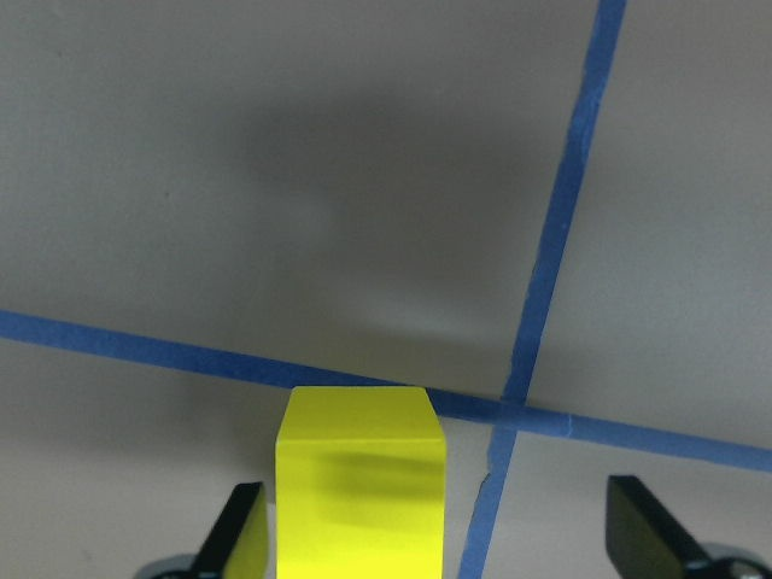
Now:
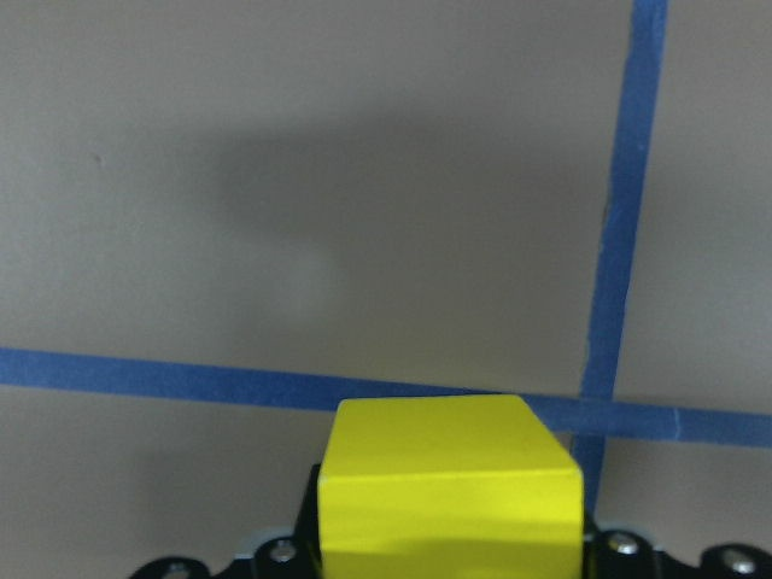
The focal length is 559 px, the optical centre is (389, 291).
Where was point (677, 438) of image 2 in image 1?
[568, 436]
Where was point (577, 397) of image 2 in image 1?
[499, 400]
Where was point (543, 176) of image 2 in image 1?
[493, 234]
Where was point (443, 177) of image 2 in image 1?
[419, 227]
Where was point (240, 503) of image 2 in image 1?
[242, 450]
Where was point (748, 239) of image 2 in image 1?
[638, 296]
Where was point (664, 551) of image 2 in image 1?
on the gripper
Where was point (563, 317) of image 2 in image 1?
[496, 339]
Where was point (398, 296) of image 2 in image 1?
[376, 310]
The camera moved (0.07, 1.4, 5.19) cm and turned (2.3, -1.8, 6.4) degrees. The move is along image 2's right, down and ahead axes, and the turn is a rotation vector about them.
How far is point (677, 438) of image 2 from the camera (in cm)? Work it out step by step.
Same point in image 1: (568, 436)
Lens distortion: small
Corrected for the turn = (568, 436) rotated by (-2.3, 1.8, -6.4) degrees = (606, 440)
Shift in x = 606 - 677 = -71 px
Pixels from centre = 606 - 389 = 217 px
Depth = (focal length * move right - pixels from centre * move ahead) / shift = (559 * 0.07 - 217 * 5.19) / (-71) = (39.13 - 1126.23) / (-71) = -1087.1 / (-71) = 15.3 cm
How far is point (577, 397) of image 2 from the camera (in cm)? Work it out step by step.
Same point in image 1: (499, 400)
Lens distortion: small
Corrected for the turn = (499, 400) rotated by (-2.3, 1.8, -6.4) degrees = (531, 410)
Shift in x = 531 - 577 = -46 px
Pixels from centre = 531 - 389 = 142 px
Depth = (focal length * move right - pixels from centre * move ahead) / shift = (559 * 0.07 - 142 * 5.19) / (-46) = (39.13 - 736.98) / (-46) = -697.85 / (-46) = 15.2 cm
